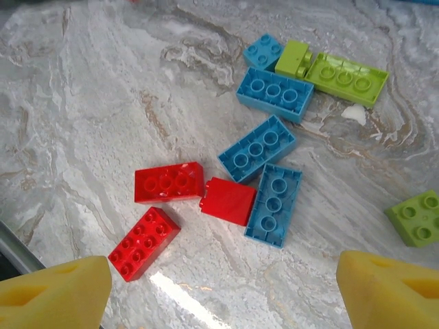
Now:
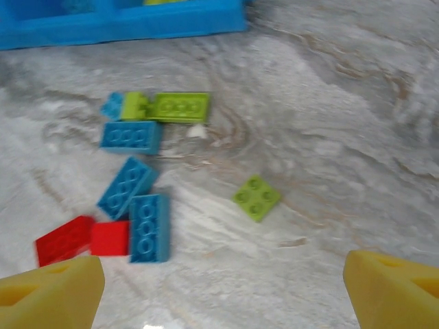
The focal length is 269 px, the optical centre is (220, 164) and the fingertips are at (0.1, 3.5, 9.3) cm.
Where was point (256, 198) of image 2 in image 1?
[424, 220]
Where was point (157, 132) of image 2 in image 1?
[309, 99]
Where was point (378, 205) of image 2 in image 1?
out of view
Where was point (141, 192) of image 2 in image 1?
[273, 160]
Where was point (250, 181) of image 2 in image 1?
[426, 197]
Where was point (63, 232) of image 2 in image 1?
[168, 172]
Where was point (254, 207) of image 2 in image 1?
[422, 230]
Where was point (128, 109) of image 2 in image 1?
[286, 61]
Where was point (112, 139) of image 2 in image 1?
[253, 88]
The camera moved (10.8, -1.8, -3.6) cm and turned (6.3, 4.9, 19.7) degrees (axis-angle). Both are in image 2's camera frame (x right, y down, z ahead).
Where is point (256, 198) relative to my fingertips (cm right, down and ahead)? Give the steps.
Match in image 1: (424, 220)
Lens distortion: small
Without the rotation = (424, 220) rotated by (-6.3, -4.9, -19.7) degrees = (404, 181)
Shift in x = 404 − 256 = 148 px
Pixels from centre = 404 − 220 = 184 px
Depth = (focal length × move right − pixels from centre × move ahead) / shift = (269 × 10.8 − 184 × (-3.6)) / 148 = (2905.2 − (-662.4)) / 148 = 3567.6 / 148 = 24.1 cm
Right of the camera = (x − centre x) × depth / focal length = (256 − 220) × 24.1 / 269 = 3.2 cm
Down from the camera = (y − centre y) × depth / focal length = (198 − 164) × 24.1 / 269 = 3.0 cm
Offset = (right, down, depth) − fingertips = (3.2, 3.0, 24.1) − (0.1, 3.5, 9.3) = (3.1, -0.5, 14.8) cm
Would the fingertips close on that exact spot? no
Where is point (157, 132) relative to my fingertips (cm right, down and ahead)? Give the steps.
Match in image 1: (309, 99)
Lens distortion: small
Without the rotation = (309, 99) rotated by (-6.3, -4.9, -19.7) degrees = (262, 109)
Shift in x = 262 − 157 = 105 px
Pixels from centre = 262 − 220 = 42 px
Depth = (focal length × move right − pixels from centre × move ahead) / shift = (269 × 10.8 − 42 × (-3.6)) / 105 = (2905.2 − (-151.2)) / 105 = 3056.4 / 105 = 29.1 cm
Right of the camera = (x − centre x) × depth / focal length = (157 − 220) × 29.1 / 269 = -6.8 cm
Down from the camera = (y − centre y) × depth / focal length = (132 − 164) × 29.1 / 269 = -3.5 cm
Offset = (right, down, depth) − fingertips = (-6.8, -3.5, 29.1) − (0.1, 3.5, 9.3) = (-6.9, -7.0, 19.8) cm
Would the fingertips close on that exact spot? no
